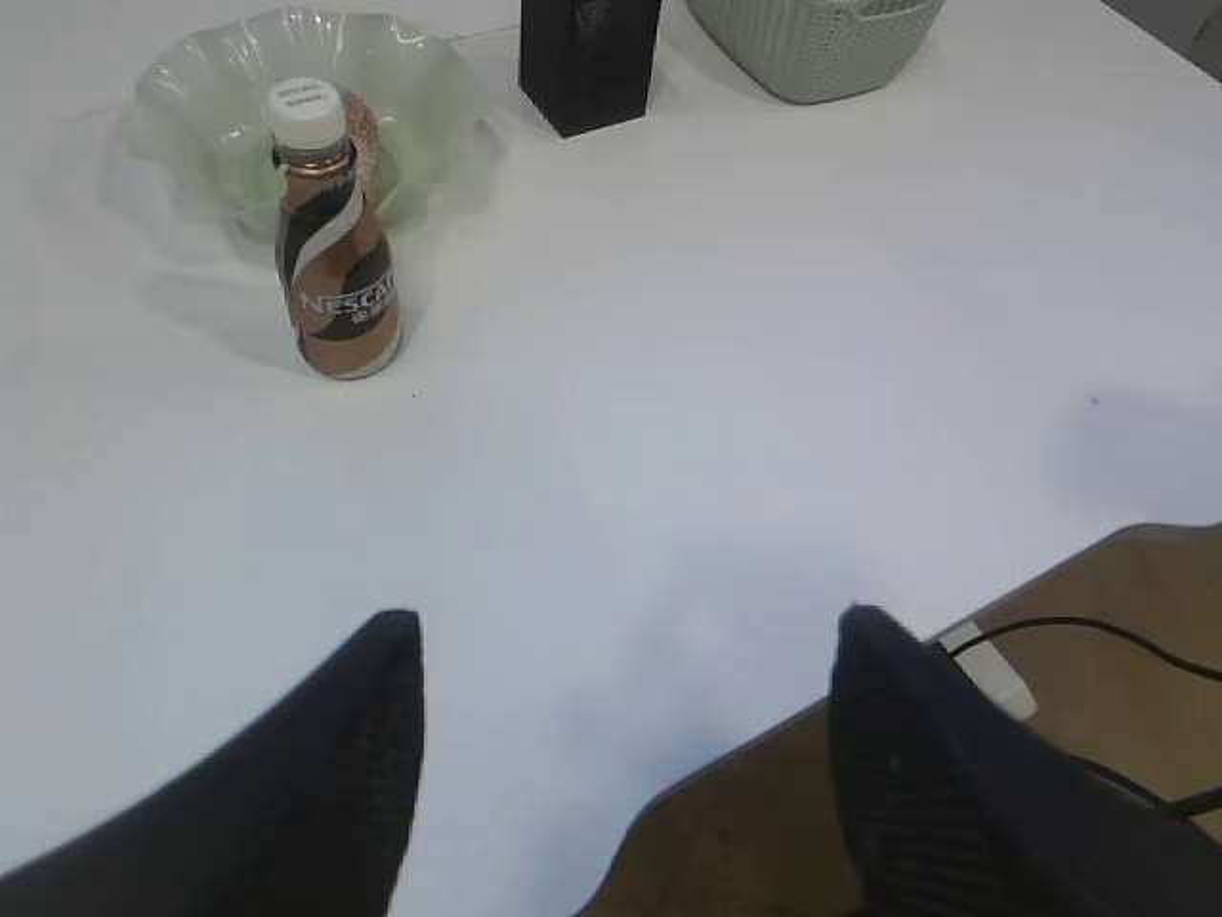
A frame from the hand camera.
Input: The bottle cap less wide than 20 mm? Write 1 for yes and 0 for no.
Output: 0
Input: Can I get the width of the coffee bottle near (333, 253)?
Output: 48 mm
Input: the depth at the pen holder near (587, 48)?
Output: 636 mm
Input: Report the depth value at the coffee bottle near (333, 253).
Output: 458 mm
